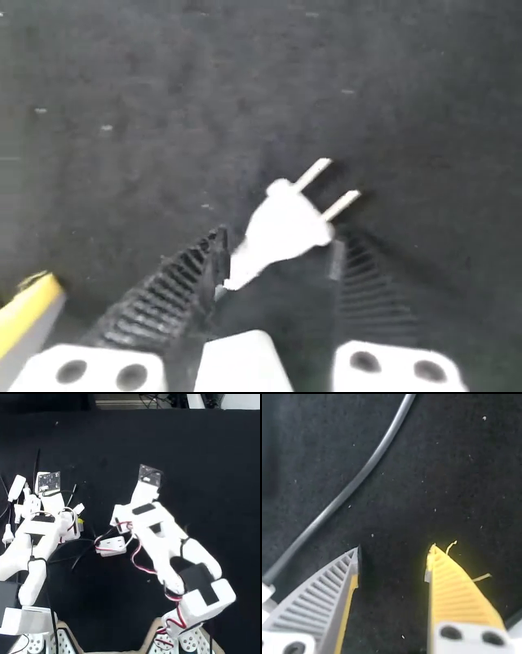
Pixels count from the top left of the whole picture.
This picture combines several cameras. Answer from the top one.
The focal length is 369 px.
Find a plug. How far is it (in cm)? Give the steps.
Pixel: (286, 225)
Edge pixels: (265, 189), (298, 255)
Apparent size = √((298 − 265)² + (255 − 189)²) = 74 px
Actual size ≈ 2.4 cm
Depth = focal length × actual size / apparent size = 369 × 2.4 / 74 = 12.0 cm
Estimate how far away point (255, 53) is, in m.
0.113
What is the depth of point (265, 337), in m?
0.131
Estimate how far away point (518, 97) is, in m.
0.098
